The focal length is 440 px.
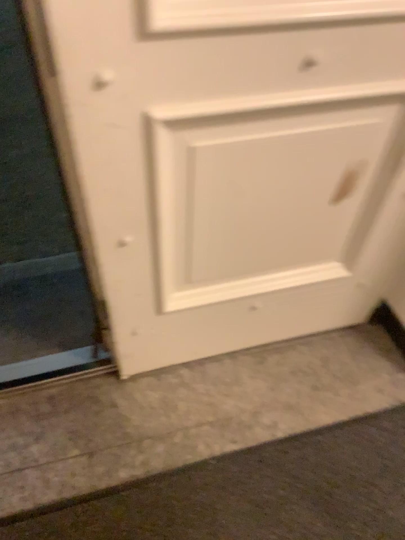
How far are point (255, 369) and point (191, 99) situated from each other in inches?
37.4

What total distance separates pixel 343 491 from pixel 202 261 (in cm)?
74

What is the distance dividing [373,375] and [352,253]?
1.51ft

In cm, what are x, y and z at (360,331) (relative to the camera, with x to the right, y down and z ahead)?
(56, 24, 156)

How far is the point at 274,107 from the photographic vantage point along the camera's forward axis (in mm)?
836

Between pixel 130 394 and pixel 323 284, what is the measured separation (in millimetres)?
676

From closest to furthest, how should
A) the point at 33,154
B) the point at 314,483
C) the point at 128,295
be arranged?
the point at 128,295 < the point at 314,483 < the point at 33,154

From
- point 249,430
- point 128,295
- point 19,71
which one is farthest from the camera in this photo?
point 19,71

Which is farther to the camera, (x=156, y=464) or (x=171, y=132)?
(x=156, y=464)

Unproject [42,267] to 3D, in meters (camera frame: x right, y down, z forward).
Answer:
(-0.62, 0.01, 1.73)

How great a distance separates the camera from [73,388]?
4.49 feet

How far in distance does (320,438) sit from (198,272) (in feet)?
2.05

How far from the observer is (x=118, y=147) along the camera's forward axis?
791 mm

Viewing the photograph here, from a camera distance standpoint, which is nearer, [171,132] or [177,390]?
[171,132]

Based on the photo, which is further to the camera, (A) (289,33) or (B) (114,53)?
(A) (289,33)

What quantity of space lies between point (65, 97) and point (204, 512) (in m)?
1.04

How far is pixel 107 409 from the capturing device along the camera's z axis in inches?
52.4

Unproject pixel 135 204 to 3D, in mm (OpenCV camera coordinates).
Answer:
(-136, -122, 901)

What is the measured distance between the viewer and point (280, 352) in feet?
4.89

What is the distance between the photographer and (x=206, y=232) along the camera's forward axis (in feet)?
3.39

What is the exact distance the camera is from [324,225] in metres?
1.14

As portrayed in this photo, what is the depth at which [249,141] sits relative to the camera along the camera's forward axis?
875 mm

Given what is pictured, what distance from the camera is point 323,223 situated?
1134 mm
